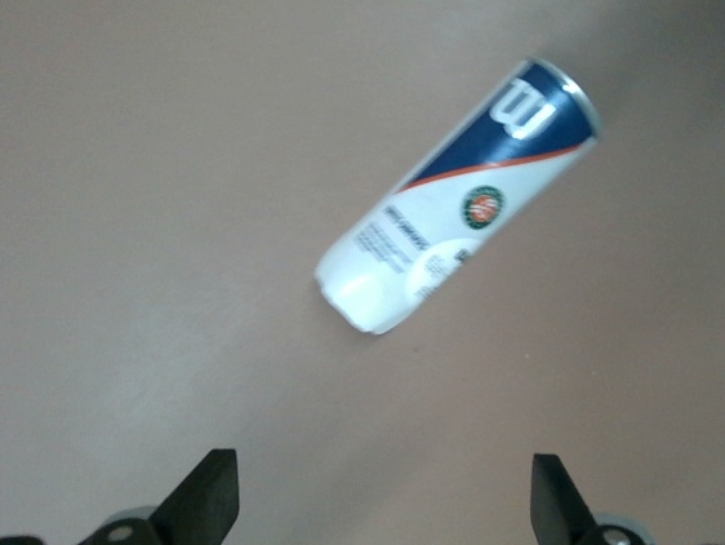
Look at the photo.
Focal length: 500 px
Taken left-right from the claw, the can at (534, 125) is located 3 inches to the right.
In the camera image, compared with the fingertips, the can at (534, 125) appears higher.
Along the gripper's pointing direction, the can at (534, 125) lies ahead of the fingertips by 6 inches.
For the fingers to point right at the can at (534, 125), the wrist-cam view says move up.
